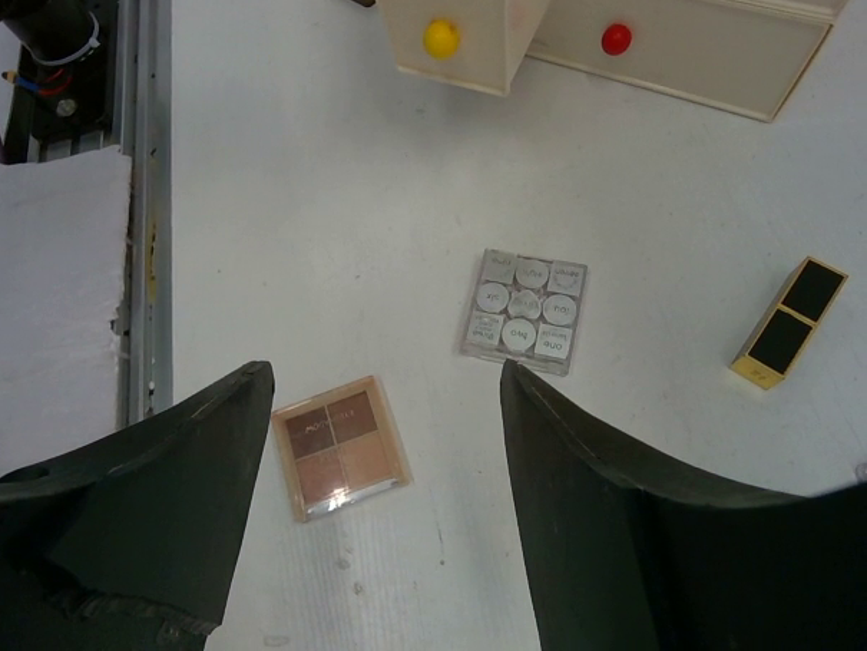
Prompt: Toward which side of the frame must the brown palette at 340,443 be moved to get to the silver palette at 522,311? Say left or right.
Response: right

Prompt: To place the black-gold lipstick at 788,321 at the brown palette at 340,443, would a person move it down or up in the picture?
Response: down

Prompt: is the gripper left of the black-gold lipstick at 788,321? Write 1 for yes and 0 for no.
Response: 1

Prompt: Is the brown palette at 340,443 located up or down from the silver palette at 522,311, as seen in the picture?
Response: down

